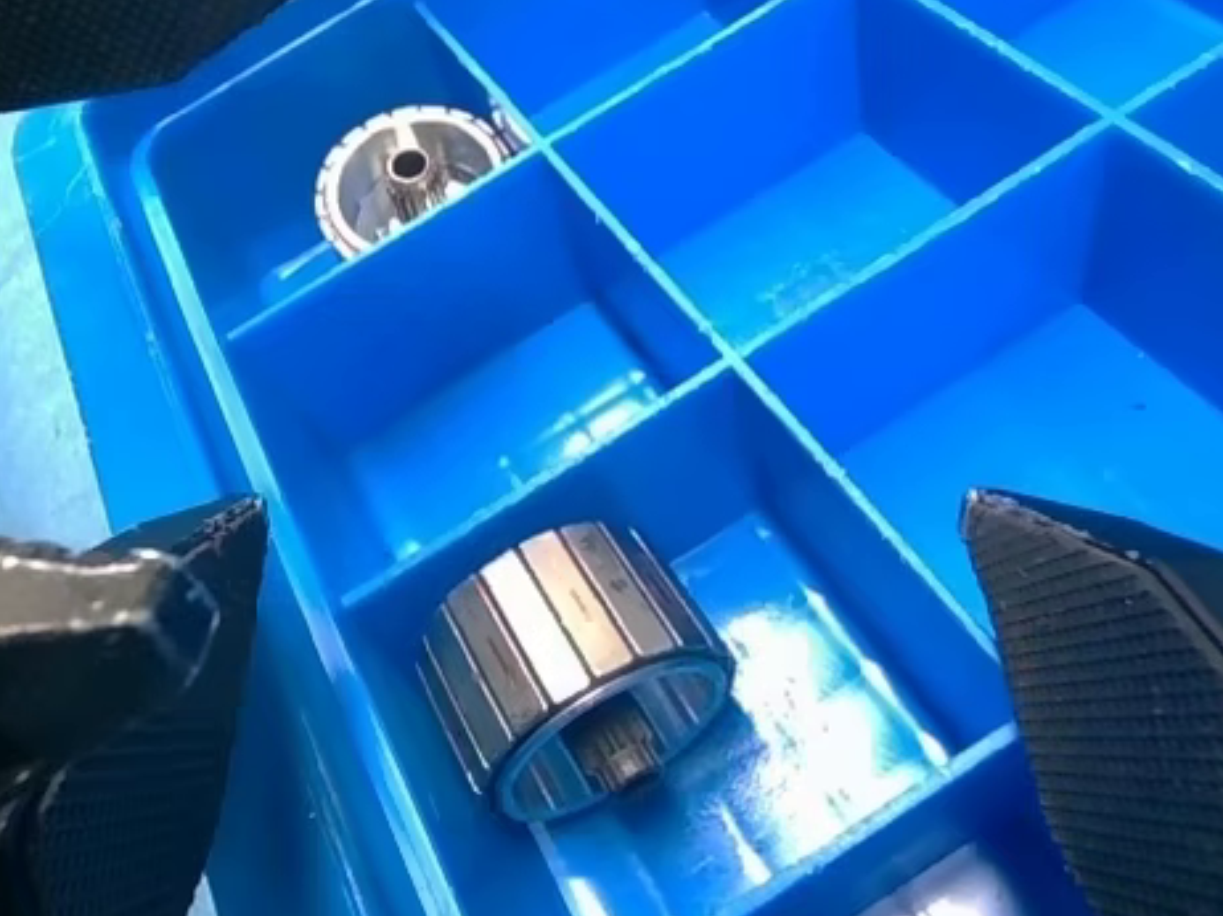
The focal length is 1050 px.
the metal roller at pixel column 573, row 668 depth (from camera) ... 11.4 cm.
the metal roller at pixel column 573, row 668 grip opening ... 3.2 cm.
